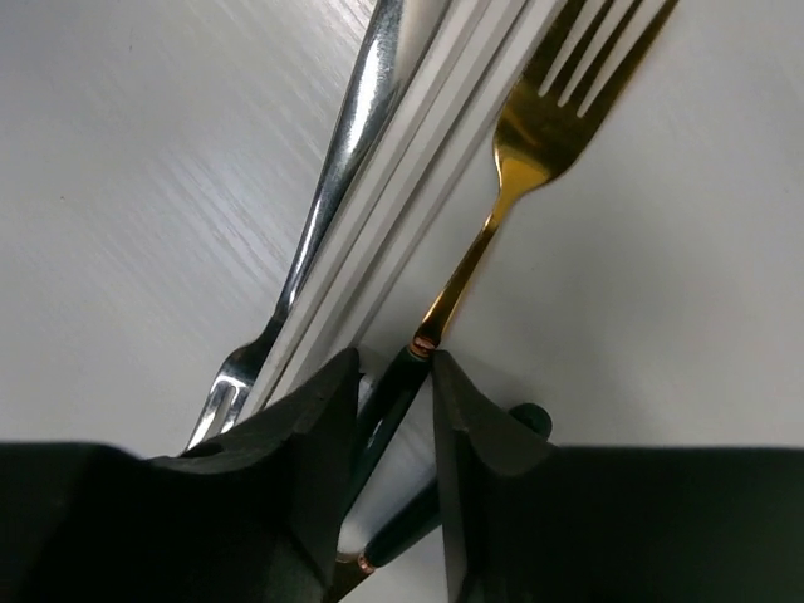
The gold fork at column 543, row 135 is located 7.6 centimetres from the end effector's fingertips.
The axial distance from the jaws to the silver fork at column 403, row 25 is 4.8 centimetres.
Relative to the jaws, the side-to-side position of the silver fork at column 403, row 25 is 0.3 centimetres to the right.
